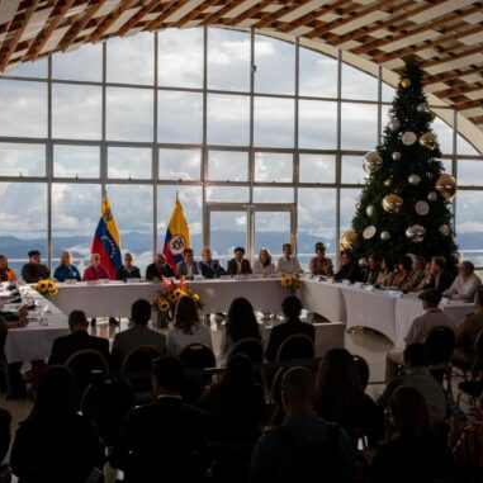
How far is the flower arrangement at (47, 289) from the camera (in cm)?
1097.7
